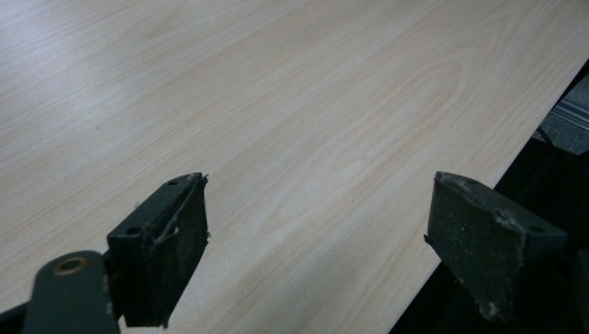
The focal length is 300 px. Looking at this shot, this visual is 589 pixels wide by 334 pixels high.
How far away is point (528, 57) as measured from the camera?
212 mm

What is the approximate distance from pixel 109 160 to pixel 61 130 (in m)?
0.041

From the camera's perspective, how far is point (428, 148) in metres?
0.168

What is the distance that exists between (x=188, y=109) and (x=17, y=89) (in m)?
0.113

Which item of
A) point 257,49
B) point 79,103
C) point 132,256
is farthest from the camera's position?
point 257,49

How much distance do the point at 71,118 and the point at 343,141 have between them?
161mm

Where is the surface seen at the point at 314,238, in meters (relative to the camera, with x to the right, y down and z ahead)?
(0.009, 0.033, 0.139)

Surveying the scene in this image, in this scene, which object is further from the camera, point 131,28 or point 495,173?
point 131,28

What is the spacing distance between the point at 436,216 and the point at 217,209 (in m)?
0.098

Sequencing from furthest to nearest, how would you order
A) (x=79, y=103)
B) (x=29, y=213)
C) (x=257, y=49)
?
1. (x=257, y=49)
2. (x=79, y=103)
3. (x=29, y=213)

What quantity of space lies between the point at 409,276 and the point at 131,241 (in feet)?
0.367

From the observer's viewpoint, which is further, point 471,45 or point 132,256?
point 471,45

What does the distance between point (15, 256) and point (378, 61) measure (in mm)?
226

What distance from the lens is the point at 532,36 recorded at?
0.743ft

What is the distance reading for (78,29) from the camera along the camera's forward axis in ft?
0.742

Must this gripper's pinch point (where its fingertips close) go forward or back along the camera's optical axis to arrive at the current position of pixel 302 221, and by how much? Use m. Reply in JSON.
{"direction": "forward", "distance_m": 0.030}

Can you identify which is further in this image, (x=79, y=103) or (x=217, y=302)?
(x=79, y=103)

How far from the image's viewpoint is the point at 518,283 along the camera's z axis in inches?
2.43

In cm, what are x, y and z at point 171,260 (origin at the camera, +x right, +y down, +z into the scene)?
(-3.0, 2.3, 7.3)

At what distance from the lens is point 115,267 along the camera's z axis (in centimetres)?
6.4

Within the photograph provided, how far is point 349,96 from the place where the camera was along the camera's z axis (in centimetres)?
18.9

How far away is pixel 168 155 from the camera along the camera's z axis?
164mm

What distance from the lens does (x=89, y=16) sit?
23.7 centimetres

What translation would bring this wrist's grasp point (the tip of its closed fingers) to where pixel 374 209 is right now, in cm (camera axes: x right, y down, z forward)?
(2.9, 1.3, 3.3)

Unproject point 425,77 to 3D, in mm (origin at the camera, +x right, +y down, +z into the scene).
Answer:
(87, -60, 200)

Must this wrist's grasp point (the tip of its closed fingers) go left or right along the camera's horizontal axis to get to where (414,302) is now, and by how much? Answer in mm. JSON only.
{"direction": "right", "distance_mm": 40}

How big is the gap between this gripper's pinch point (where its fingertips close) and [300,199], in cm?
3.8
